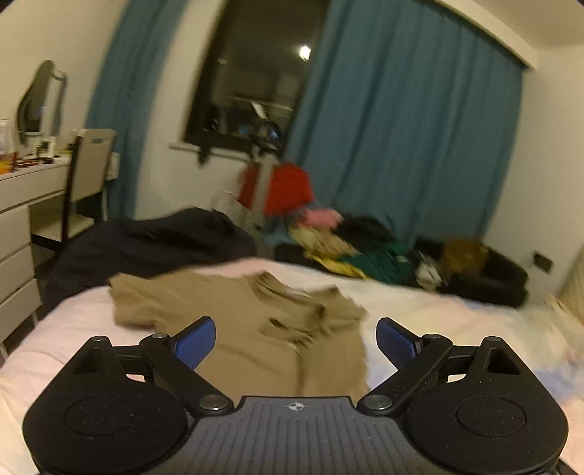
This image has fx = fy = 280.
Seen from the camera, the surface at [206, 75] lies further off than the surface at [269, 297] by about 4 feet.
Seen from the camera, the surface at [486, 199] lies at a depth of 6 feet.
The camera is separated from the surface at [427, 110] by 5 feet.
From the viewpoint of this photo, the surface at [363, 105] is 5 feet away.
